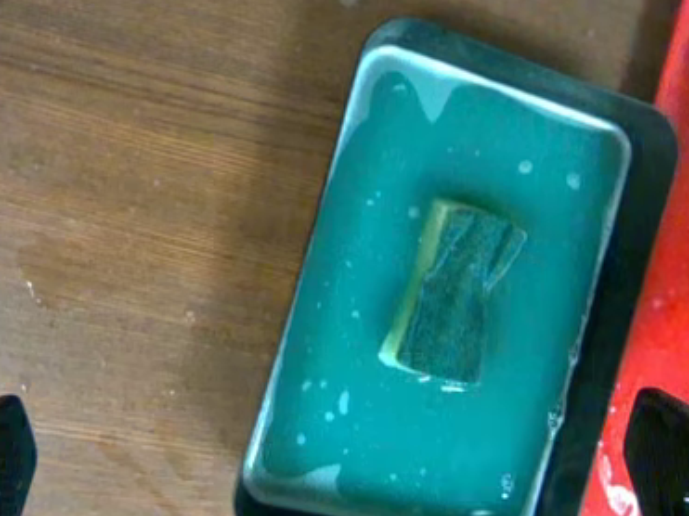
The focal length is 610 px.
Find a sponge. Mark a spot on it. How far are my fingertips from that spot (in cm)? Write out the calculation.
Where the fingertips would meet: pixel (327, 426), depth ≈ 9.5 cm
Sponge: pixel (454, 290), depth ≈ 32.9 cm
Forward = object depth - fingertip depth = 32.9 - 9.5 = 23.4 cm
Right of the fingertips ≈ 6.6 cm
Down from the fingertips ≈ 0.9 cm
Straight-line distance = sqrt(forward^2 + right^2 + down^2) = sqrt(23.4^2 + 6.6^2 + 0.9^2) = 24.3 cm
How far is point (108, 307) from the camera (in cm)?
31.5
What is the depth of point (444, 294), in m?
0.33
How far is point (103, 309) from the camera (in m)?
0.32
